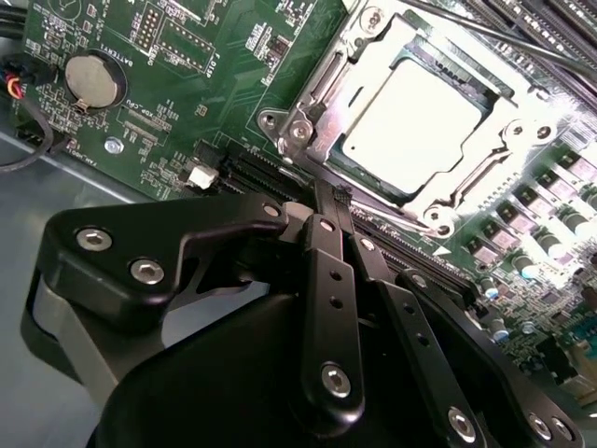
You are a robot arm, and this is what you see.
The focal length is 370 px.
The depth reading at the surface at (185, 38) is 136 mm.
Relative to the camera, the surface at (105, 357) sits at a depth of 63 mm.
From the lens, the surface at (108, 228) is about 76 mm away.
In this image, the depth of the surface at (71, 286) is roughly 67 mm.
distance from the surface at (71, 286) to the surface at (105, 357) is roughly 15 mm
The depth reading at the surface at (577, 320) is 197 mm.
